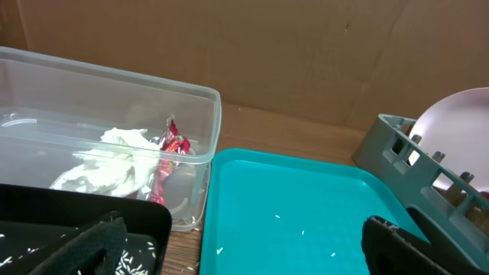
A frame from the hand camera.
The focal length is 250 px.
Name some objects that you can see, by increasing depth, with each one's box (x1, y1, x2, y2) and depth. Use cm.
- black tray: [0, 184, 172, 274], 24.2 cm
- white crumpled tissue: [50, 128, 160, 197], 27.9 cm
- gray dish rack: [353, 115, 489, 271], 31.9 cm
- turquoise tray: [200, 149, 426, 275], 32.9 cm
- red candy wrapper: [150, 120, 190, 205], 36.0 cm
- clear plastic container: [0, 47, 221, 231], 38.6 cm
- pink plate: [410, 88, 489, 191], 42.5 cm

